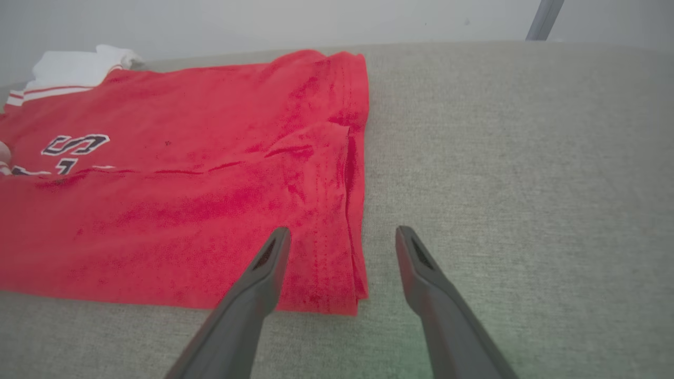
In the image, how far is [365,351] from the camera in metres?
0.121

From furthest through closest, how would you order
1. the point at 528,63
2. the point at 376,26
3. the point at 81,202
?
the point at 376,26, the point at 528,63, the point at 81,202

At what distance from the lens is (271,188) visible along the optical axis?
0.158 meters

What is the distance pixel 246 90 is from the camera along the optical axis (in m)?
0.219

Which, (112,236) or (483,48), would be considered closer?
(112,236)

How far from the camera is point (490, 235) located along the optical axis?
144 mm

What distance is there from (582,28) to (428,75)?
1.469 feet

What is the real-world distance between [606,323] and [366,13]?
493mm

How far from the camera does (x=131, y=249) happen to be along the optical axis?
0.505 ft

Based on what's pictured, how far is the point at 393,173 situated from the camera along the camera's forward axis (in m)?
0.173

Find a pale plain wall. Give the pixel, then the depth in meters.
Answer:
(263,21), 0.456 meters

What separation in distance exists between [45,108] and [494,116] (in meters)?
0.440

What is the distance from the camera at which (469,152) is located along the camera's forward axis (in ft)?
0.584

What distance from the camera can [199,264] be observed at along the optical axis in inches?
5.73

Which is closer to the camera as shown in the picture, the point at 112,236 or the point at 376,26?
the point at 112,236

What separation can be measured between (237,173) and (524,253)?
0.174 m

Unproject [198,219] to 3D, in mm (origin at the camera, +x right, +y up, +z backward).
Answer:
(-86, -20, -161)

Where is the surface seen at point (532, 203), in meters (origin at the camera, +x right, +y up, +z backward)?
(0.118, -0.009, -0.152)
